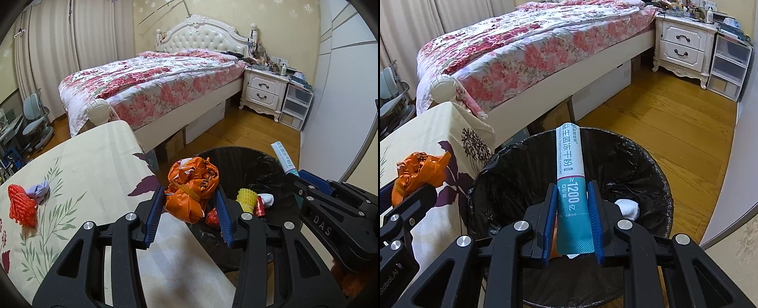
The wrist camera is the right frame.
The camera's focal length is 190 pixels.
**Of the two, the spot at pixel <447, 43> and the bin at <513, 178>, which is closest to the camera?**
bin at <513, 178>

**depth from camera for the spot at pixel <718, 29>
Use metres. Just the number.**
0.888

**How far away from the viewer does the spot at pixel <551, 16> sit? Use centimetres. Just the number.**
90.8

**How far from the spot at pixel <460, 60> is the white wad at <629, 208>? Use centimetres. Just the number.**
69.9

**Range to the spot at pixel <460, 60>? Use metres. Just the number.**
0.549

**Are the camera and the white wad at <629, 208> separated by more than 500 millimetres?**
Nope

